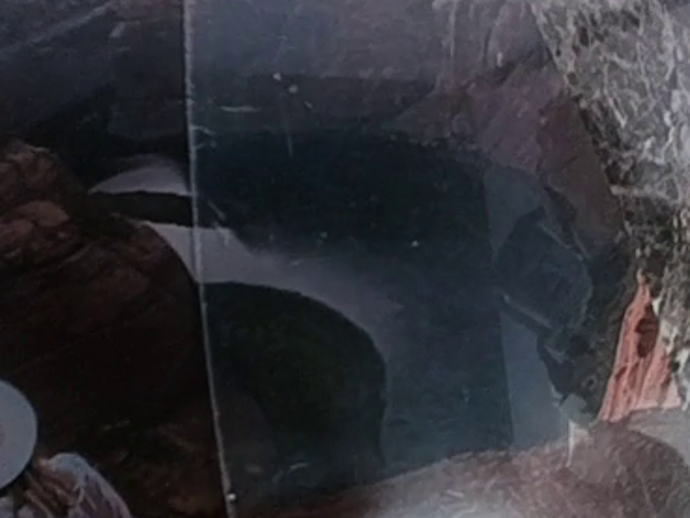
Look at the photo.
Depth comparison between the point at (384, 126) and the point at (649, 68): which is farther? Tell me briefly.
I'd go with the point at (649, 68).
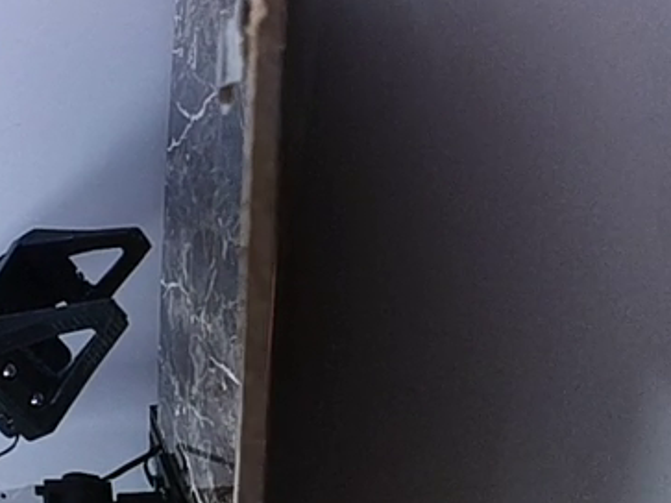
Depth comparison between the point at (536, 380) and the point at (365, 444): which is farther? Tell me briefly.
I'd go with the point at (365, 444).
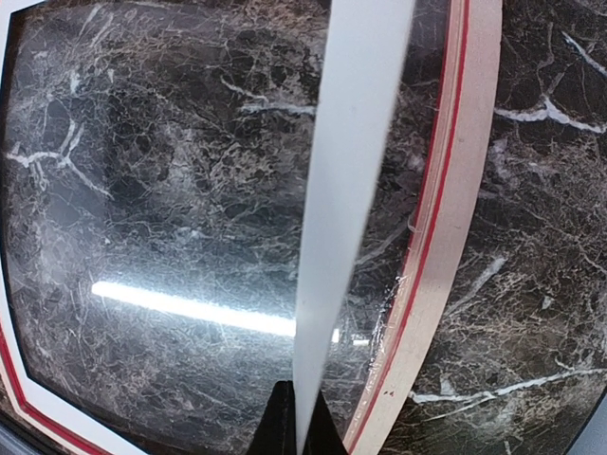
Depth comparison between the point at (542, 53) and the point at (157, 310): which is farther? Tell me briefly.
I'd go with the point at (157, 310).
